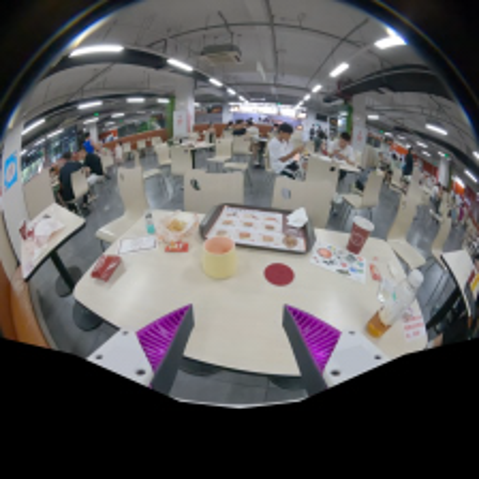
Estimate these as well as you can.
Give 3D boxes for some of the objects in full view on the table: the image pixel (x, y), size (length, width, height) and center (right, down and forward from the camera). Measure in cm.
1. yellow cup: [219, 261]; [9.4, 9.3, 9.0]; [-5.5, 5.5, 52.1] cm

